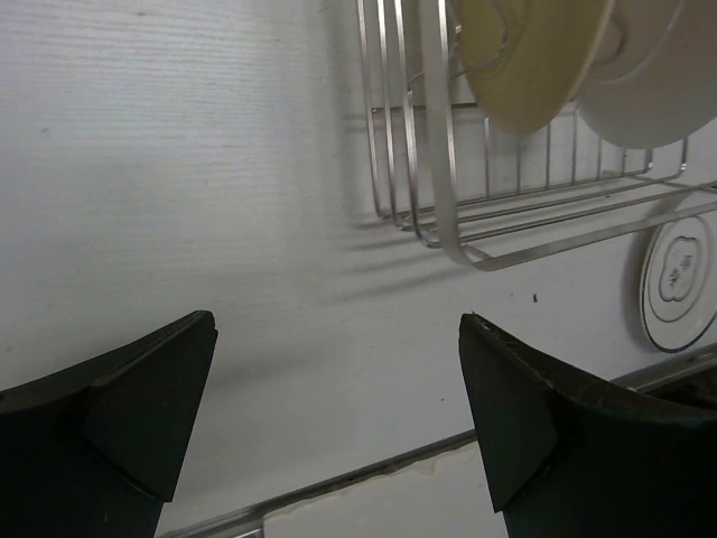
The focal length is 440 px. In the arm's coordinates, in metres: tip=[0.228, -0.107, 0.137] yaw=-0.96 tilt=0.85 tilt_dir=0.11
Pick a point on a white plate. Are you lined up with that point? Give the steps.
White plate: pixel (651, 107)
Where the gripper would land if lowered vertically: (238, 270)
Gap right in the picture ~ 0.196 m
Gap up in the picture ~ 0.092 m
Picture right, in the arm's axes = (cos(yaw), sin(yaw)) = (cos(-0.96), sin(-0.96)) = (0.574, -0.819)
Picture up, in the arm's axes = (-sin(yaw), cos(yaw)) = (0.819, 0.574)
Move = gap right * picture right + gap up * picture up = 0.196 * (0.574, -0.819) + 0.092 * (0.819, 0.574) = (0.188, -0.108) m
Goal = tip + move = (0.228, -0.107) + (0.188, -0.108) = (0.416, -0.215) m
Distance to move = sqrt(0.188**2 + (-0.108)**2) = 0.217 m
Lined up (within 0.02 m)? 0.217 >= 0.02, so no
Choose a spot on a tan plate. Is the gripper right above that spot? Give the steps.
Tan plate: pixel (541, 67)
Where the gripper would land if lowered vertically: (238, 270)
Gap right in the picture ~ 0.106 m
Gap up in the picture ~ 0.099 m
Picture right, in the arm's axes = (cos(yaw), sin(yaw)) = (cos(-0.96), sin(-0.96)) = (0.574, -0.819)
Picture up, in the arm's axes = (-sin(yaw), cos(yaw)) = (0.819, 0.574)
Move = gap right * picture right + gap up * picture up = 0.106 * (0.574, -0.819) + 0.099 * (0.819, 0.574) = (0.142, -0.030) m
Goal = tip + move = (0.228, -0.107) + (0.142, -0.030) = (0.370, -0.137) m
Distance to move = sqrt(0.142**2 + (-0.030)**2) = 0.145 m
Lined up (within 0.02 m)? 0.145 >= 0.02, so no
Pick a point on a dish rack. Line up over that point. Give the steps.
Dish rack: pixel (452, 182)
Where the gripper would land if lowered vertically: (238, 270)
Gap right in the picture ~ 0.062 m
Gap up in the picture ~ 0.049 m
Picture right, in the arm's axes = (cos(yaw), sin(yaw)) = (cos(-0.96), sin(-0.96)) = (0.574, -0.819)
Picture up, in the arm's axes = (-sin(yaw), cos(yaw)) = (0.819, 0.574)
Move = gap right * picture right + gap up * picture up = 0.062 * (0.574, -0.819) + 0.049 * (0.819, 0.574) = (0.076, -0.023) m
Goal = tip + move = (0.228, -0.107) + (0.076, -0.023) = (0.304, -0.130) m
Distance to move = sqrt(0.076**2 + (-0.023)**2) = 0.079 m
Lined up to begin with (within 0.02 m)? 0.079 >= 0.02, so no
